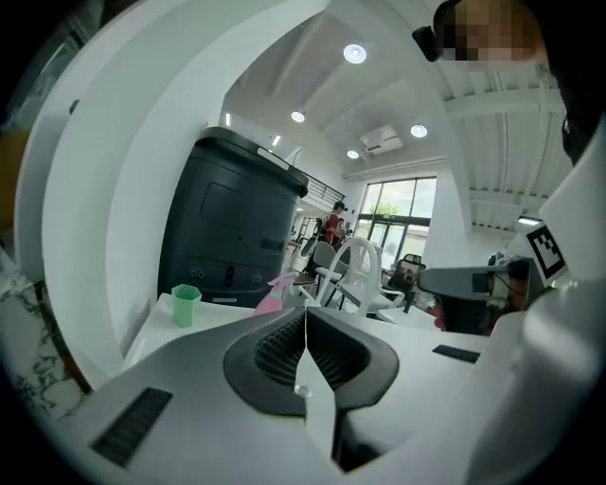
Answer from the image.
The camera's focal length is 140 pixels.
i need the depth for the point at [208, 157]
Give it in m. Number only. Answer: 0.38
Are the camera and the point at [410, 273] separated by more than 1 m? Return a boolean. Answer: True
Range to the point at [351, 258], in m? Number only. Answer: 1.44
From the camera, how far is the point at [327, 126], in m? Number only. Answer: 5.00
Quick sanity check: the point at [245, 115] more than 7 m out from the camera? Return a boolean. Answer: False
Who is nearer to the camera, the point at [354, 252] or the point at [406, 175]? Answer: point at [354, 252]
